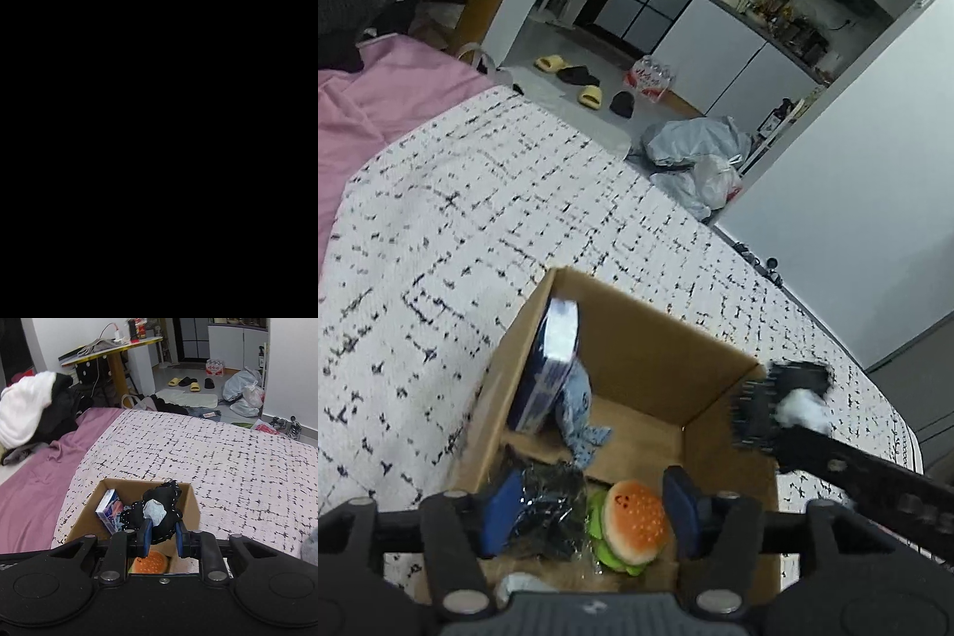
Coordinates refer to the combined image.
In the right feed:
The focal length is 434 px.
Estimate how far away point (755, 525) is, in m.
0.08
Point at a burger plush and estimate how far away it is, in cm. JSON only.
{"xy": [633, 522], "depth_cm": 23.2}
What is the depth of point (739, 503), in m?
0.10
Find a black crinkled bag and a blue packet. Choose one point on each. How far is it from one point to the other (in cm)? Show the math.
Black crinkled bag: pixel (545, 508), depth ~ 21.5 cm
Blue packet: pixel (550, 368), depth ~ 22.2 cm
Offset across the image ~ 7.3 cm
Depth offset = 22.2 - 21.5 = 0.7 cm
Total distance = sqrt(offset across the image**2 + depth offset**2) = sqrt(7.3**2 + 0.7**2) = 7.3 cm
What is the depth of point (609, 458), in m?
0.29
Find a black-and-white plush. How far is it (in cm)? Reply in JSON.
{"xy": [809, 411], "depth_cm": 17.9}
